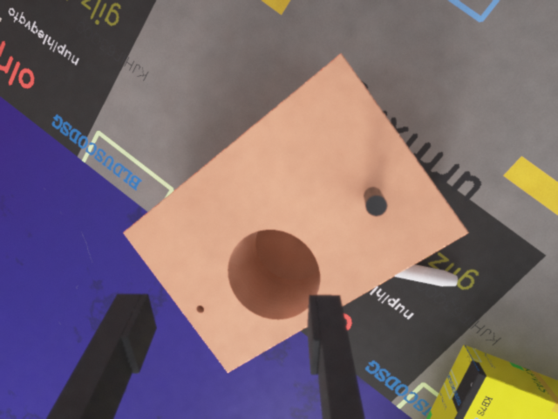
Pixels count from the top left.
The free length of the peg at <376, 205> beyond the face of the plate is 2.4 cm.
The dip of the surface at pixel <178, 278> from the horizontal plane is 0 deg.
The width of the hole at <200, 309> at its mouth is 0.4 cm.
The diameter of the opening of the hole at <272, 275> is 4.5 cm.
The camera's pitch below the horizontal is 74 deg.
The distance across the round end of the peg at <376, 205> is 0.8 cm.
